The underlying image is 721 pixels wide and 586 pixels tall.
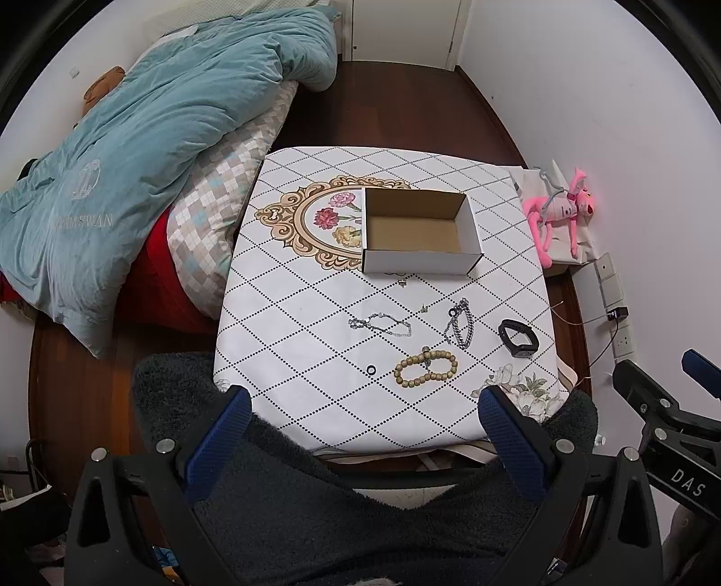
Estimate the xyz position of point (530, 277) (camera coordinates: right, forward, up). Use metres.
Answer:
(0.311, 0.445, 0.054)

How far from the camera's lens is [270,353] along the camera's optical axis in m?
0.38

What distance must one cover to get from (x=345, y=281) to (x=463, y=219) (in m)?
0.23

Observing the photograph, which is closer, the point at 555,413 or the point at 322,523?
the point at 322,523

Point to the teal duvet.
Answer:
(134, 149)

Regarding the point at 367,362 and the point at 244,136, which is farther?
the point at 244,136

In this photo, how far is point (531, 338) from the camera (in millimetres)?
399

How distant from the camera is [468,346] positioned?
399mm

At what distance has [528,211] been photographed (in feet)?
2.62

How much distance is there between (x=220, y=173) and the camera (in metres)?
0.47

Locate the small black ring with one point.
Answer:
(371,369)

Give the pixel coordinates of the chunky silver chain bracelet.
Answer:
(459, 322)

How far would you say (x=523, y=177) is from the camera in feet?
2.77

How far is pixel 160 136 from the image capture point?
0.33m

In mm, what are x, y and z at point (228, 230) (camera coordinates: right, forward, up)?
(-260, 477, 148)

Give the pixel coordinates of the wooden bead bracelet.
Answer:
[426, 368]

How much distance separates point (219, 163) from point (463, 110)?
1.60 m

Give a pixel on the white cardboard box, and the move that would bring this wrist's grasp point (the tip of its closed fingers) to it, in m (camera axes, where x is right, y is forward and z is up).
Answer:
[418,232], offset (0.097, 0.331, 0.164)

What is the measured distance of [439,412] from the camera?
36.5 centimetres

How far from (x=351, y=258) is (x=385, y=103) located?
4.654 ft

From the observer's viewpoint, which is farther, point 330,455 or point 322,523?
point 330,455

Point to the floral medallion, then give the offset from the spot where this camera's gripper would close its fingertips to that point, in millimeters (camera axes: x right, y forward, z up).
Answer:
[315,216], offset (-85, 338, 195)

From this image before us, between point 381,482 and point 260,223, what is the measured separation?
0.48 meters
